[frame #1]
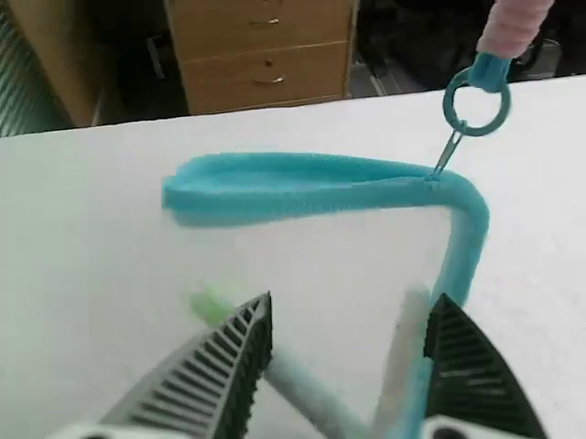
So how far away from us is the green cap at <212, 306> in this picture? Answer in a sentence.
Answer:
In camera coordinates, the green cap at <212, 306> has a depth of 33.6cm.
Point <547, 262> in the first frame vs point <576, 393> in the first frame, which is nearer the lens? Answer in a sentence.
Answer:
Of point <576, 393> in the first frame and point <547, 262> in the first frame, the one nearer the lens is point <576, 393> in the first frame.
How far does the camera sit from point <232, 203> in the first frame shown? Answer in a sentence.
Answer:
From the look of it, point <232, 203> in the first frame shown is 41.0cm from the camera.
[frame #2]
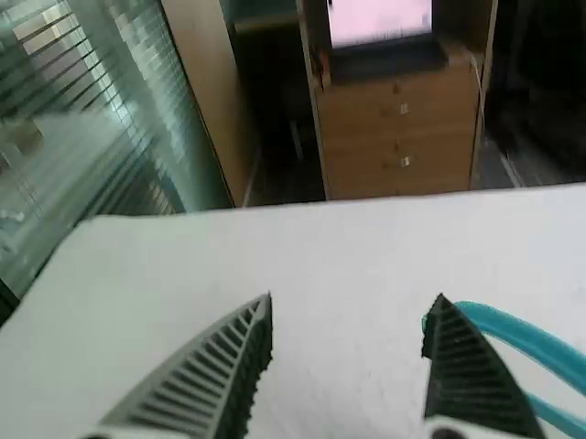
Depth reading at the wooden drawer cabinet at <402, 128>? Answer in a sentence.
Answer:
The picture puts the wooden drawer cabinet at <402, 128> at a depth of 130.2cm.
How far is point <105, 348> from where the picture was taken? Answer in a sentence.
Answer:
The camera sees point <105, 348> at a depth of 48.7cm.
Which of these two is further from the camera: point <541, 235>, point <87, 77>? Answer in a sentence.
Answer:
Measured from the camera, the farther of point <541, 235> and point <87, 77> is point <87, 77>.
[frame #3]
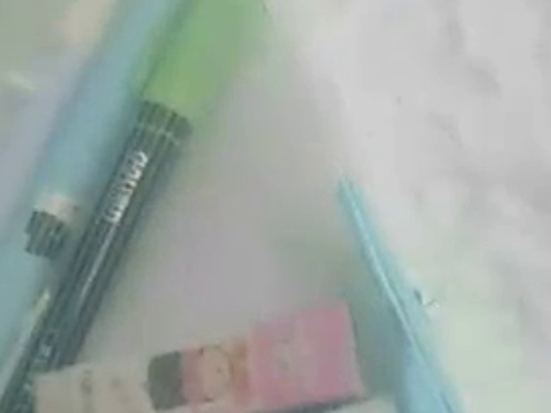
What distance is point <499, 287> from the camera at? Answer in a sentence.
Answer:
From where the picture was taken, point <499, 287> is about 16.3cm away.
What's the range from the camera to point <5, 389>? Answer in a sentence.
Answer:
Seen from the camera, point <5, 389> lies at a depth of 17.6cm.
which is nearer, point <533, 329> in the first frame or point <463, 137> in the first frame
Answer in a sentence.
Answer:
Of point <533, 329> in the first frame and point <463, 137> in the first frame, nearest the camera position is point <533, 329> in the first frame.
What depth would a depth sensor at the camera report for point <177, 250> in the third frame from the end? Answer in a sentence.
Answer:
In camera coordinates, point <177, 250> in the third frame from the end has a depth of 37.5cm.
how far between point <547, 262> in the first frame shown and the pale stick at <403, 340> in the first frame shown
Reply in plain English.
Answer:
Straight-line distance, point <547, 262> in the first frame shown to the pale stick at <403, 340> in the first frame shown: 15.4cm.
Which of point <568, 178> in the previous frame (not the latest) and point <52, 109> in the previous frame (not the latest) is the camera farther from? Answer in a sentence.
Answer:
For point <568, 178> in the previous frame (not the latest) versus point <52, 109> in the previous frame (not the latest), the deeper object is point <568, 178> in the previous frame (not the latest).
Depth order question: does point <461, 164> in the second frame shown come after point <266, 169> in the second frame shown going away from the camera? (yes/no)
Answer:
No.
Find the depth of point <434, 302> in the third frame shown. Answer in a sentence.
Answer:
The distance between the camera and point <434, 302> in the third frame shown comes out to 16.6cm.
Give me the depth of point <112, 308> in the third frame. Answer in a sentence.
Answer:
Measured from the camera, point <112, 308> in the third frame is 18.7cm away.
